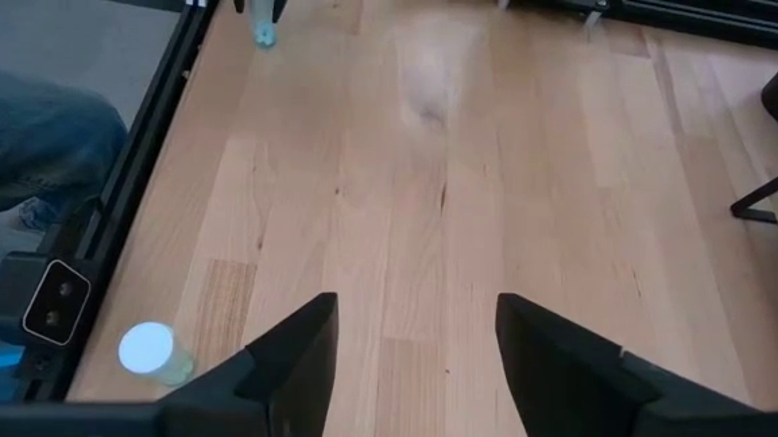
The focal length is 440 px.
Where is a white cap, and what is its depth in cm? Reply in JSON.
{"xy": [147, 344], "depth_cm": 23.0}
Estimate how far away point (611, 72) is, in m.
0.473
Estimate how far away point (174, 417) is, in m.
0.037
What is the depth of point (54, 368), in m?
0.269
